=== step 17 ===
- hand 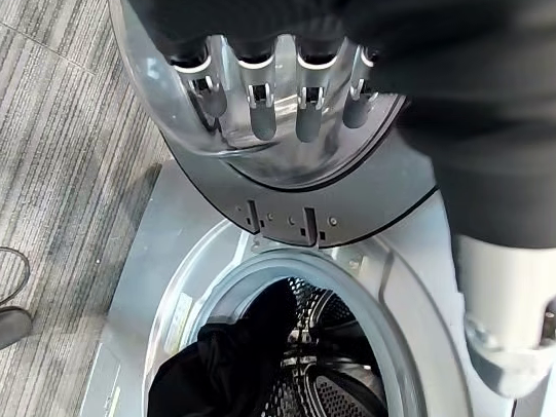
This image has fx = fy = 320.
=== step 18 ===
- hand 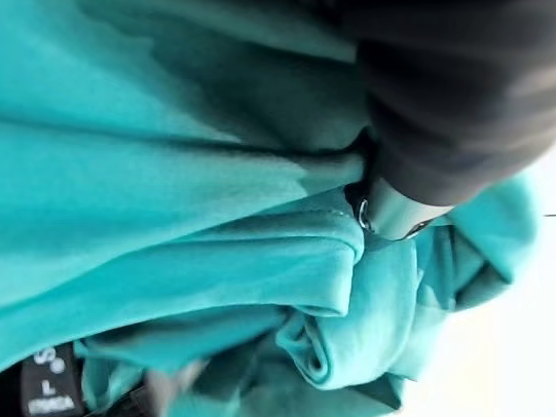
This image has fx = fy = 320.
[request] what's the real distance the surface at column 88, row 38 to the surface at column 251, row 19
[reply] About 4 cm
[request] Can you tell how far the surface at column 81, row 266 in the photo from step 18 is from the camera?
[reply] About 10 cm
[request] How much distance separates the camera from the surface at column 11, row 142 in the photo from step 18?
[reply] About 8 cm
